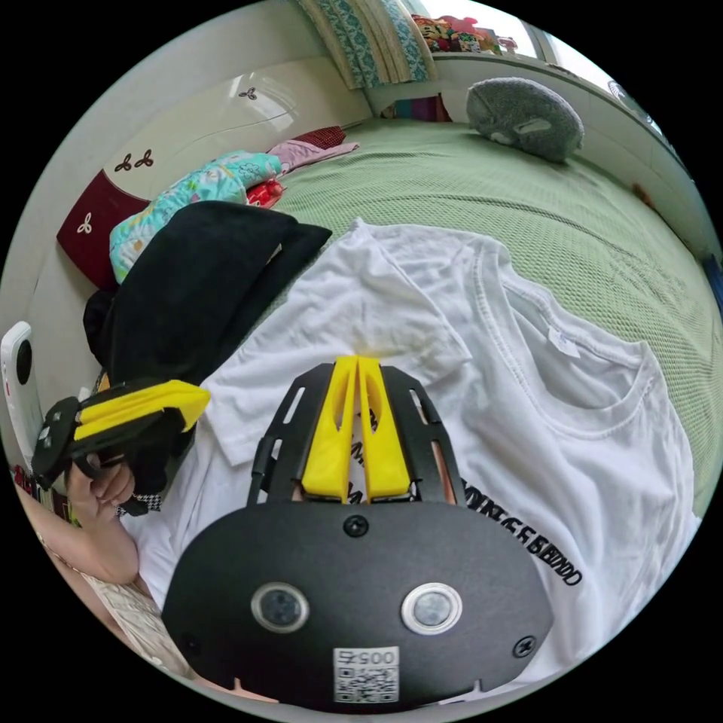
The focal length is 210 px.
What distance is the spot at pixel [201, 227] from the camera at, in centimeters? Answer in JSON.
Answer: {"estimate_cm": 19.1}
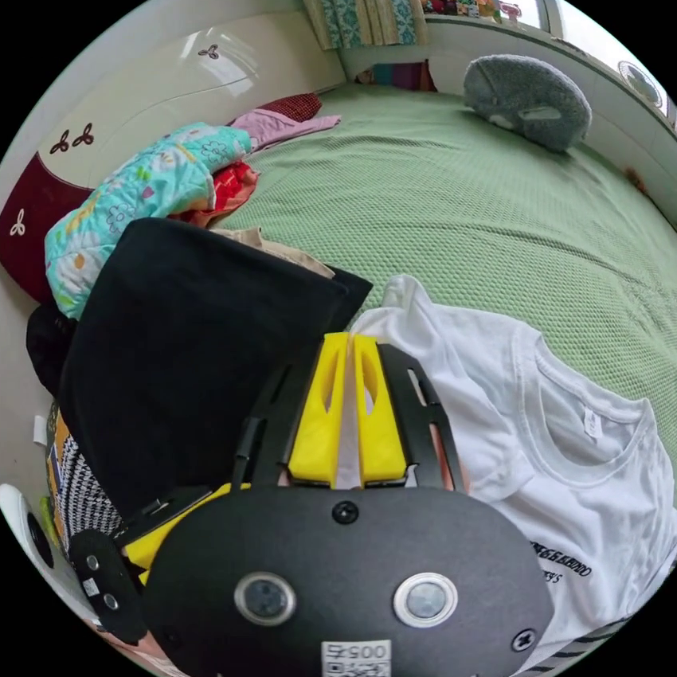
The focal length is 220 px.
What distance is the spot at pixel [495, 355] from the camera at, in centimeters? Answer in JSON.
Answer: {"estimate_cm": 17.6}
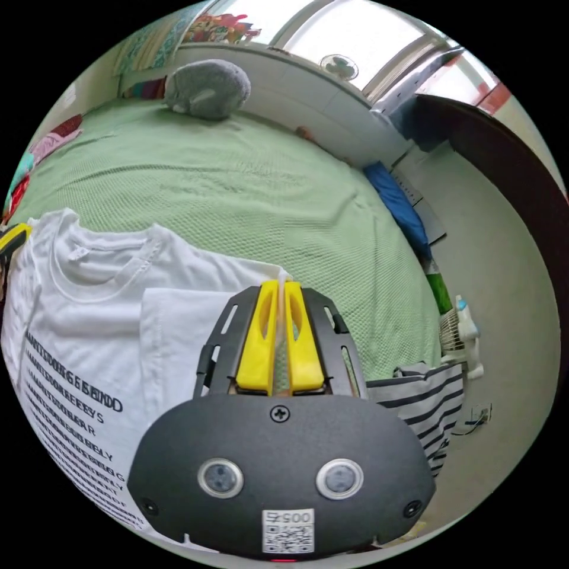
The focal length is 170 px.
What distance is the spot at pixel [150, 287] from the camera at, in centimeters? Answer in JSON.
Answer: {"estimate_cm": 15.3}
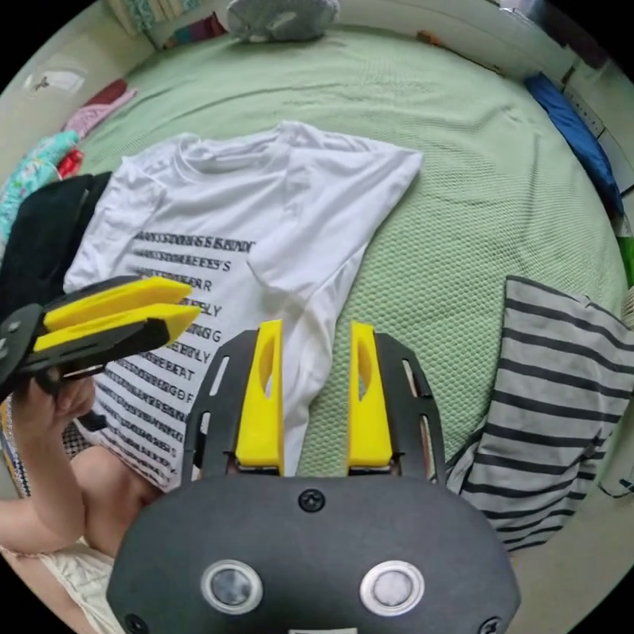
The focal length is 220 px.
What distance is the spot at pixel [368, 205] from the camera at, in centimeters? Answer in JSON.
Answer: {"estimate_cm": 23.6}
